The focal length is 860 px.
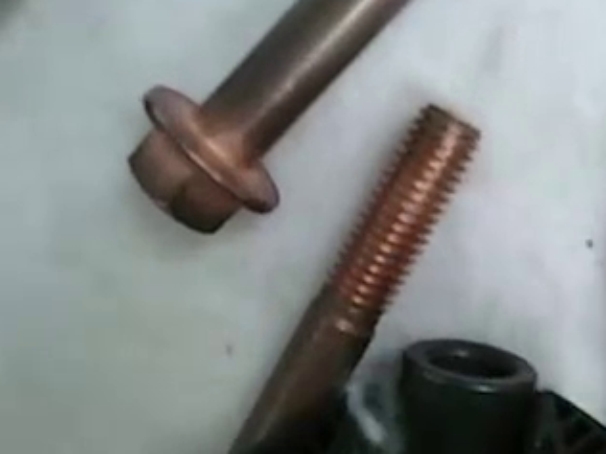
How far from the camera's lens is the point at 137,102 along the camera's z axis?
5.27 inches

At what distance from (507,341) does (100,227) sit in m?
0.06

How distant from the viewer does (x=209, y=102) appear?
0.12m

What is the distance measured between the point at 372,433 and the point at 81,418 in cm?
5.1

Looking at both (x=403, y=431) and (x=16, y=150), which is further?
(x=16, y=150)

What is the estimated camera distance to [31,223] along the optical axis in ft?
0.46

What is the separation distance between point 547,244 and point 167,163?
0.05 metres

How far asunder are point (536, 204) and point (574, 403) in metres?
0.03

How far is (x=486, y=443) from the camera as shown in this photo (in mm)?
110

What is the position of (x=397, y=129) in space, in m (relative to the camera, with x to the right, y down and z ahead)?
(0.013, -0.014, 0.124)

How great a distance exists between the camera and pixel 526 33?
118 mm

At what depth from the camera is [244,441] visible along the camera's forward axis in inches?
5.23

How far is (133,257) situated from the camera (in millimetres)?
137

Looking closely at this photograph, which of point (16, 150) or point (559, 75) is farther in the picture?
point (16, 150)

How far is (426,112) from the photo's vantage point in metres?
0.12

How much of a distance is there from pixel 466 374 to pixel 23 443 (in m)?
0.07

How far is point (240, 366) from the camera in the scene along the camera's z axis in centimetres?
13.5

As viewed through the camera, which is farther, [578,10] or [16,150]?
[16,150]

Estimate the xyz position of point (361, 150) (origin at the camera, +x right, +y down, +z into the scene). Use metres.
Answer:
(0.008, -0.011, 0.126)

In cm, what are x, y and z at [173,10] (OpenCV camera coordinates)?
(-1.8, -3.0, 13.1)
